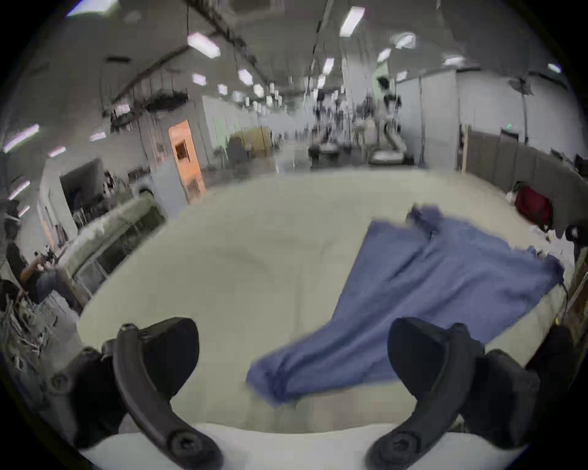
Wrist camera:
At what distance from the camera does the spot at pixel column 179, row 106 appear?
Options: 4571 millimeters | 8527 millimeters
4571 millimeters
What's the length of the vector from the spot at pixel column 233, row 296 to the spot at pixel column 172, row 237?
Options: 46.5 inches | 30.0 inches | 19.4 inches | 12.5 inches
19.4 inches
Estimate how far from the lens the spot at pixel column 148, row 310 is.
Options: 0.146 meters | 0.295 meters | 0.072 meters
0.295 meters
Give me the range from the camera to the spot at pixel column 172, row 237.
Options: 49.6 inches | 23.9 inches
23.9 inches
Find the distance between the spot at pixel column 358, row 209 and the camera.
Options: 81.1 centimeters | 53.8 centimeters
53.8 centimeters
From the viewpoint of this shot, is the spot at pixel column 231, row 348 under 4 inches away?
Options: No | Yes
No
